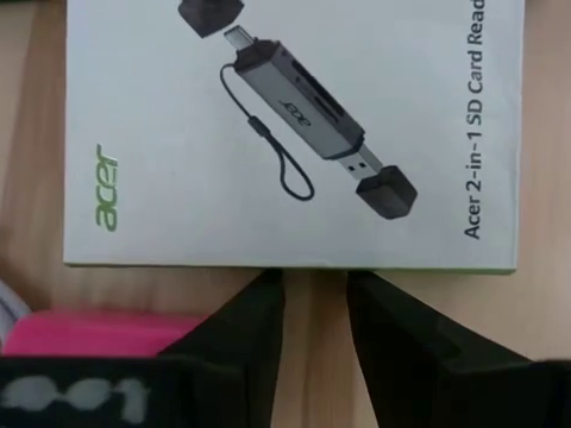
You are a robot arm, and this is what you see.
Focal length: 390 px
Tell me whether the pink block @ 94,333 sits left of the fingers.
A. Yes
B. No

A

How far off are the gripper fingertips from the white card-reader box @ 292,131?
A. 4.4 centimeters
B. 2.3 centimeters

A

